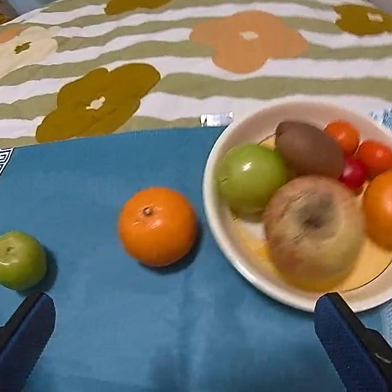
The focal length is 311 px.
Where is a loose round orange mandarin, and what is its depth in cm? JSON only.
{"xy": [156, 226], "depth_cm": 21.7}
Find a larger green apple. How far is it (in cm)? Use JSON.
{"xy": [250, 177], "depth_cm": 21.8}
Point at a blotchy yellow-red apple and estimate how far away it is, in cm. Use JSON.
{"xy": [312, 234], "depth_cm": 17.8}
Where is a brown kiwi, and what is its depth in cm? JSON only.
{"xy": [308, 148], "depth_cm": 20.7}
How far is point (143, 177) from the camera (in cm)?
29.7
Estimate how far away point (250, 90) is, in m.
0.599
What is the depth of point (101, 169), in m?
0.311
